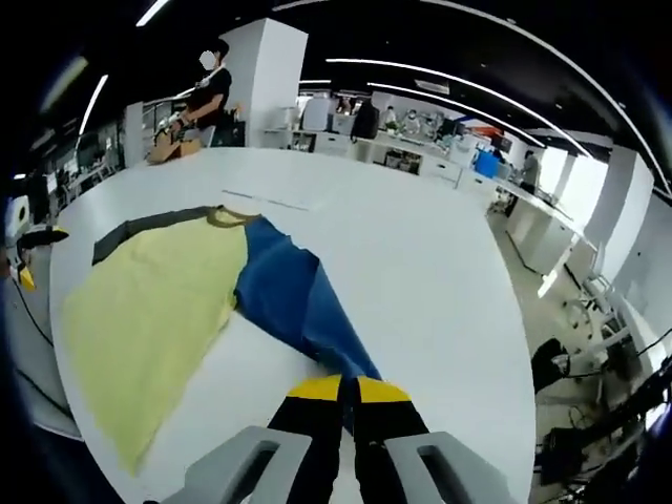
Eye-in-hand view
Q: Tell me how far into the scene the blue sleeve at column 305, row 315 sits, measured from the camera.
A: Approximately 245 mm.
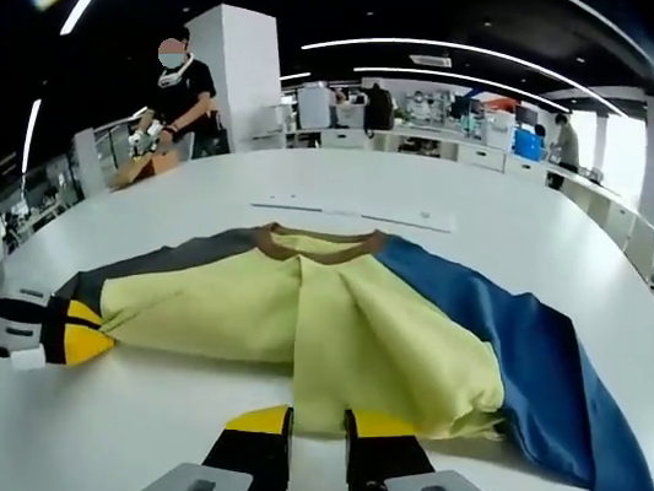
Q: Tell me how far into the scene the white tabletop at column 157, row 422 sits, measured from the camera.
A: Approximately 94 mm.
